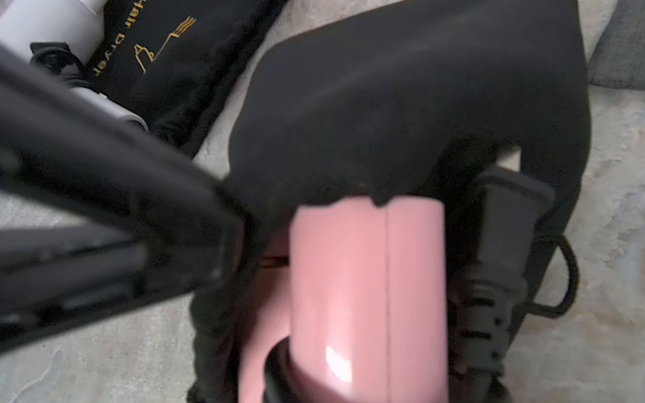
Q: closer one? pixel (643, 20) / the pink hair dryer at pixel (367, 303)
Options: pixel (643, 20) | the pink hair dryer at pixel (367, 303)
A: the pink hair dryer at pixel (367, 303)
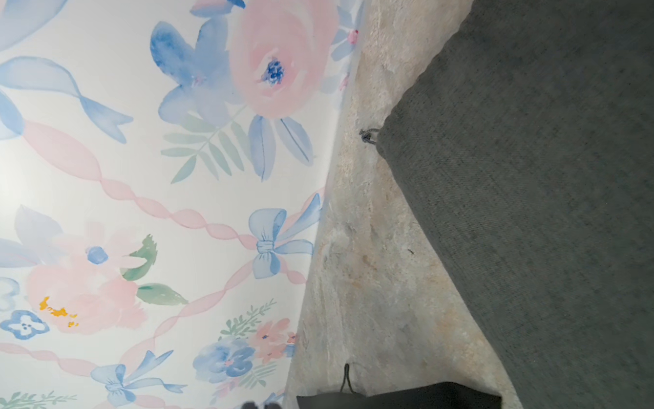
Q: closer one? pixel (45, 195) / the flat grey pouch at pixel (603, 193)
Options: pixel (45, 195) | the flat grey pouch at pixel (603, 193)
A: the flat grey pouch at pixel (603, 193)
